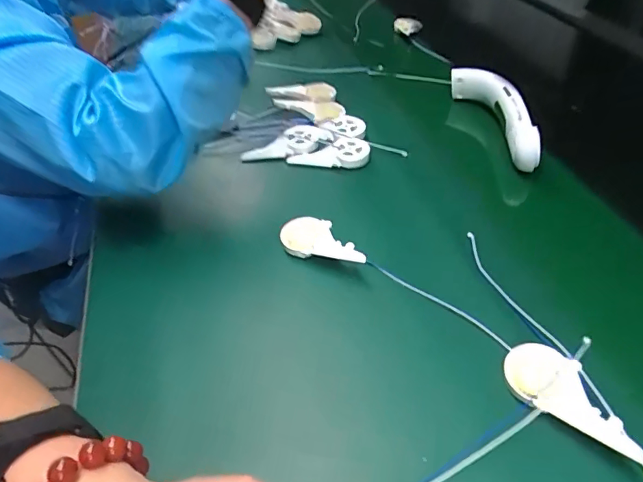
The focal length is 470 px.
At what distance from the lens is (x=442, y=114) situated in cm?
69.6

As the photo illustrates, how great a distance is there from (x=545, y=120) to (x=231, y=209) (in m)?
0.422

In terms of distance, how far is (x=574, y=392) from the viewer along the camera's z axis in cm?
31.9

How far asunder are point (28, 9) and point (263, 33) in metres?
0.482

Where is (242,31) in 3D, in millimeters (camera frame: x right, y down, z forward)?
(-73, -195, 437)

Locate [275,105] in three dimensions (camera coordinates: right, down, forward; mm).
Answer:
(-62, -185, 642)

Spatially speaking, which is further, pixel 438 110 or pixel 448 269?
pixel 438 110

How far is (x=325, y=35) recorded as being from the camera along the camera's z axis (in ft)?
2.744

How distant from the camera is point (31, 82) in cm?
41.3

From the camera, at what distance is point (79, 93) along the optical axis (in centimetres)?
41.6

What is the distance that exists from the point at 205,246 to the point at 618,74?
53.0 cm

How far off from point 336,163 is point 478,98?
23.3 cm

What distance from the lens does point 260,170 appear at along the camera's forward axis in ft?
1.877

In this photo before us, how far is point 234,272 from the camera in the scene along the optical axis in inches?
21.98

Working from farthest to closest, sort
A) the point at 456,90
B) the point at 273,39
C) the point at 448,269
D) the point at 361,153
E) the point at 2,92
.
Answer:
the point at 273,39 > the point at 456,90 > the point at 361,153 > the point at 448,269 > the point at 2,92

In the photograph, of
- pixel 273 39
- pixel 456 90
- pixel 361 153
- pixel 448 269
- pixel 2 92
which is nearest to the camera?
pixel 2 92

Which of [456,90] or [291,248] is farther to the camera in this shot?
[456,90]

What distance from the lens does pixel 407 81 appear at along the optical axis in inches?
27.99

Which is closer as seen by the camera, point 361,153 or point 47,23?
point 47,23

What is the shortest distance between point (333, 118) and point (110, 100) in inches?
11.11

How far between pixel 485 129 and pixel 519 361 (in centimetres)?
38.9

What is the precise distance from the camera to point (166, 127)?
0.424m

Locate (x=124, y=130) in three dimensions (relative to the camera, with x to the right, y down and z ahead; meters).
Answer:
(-0.173, -0.097, 0.415)
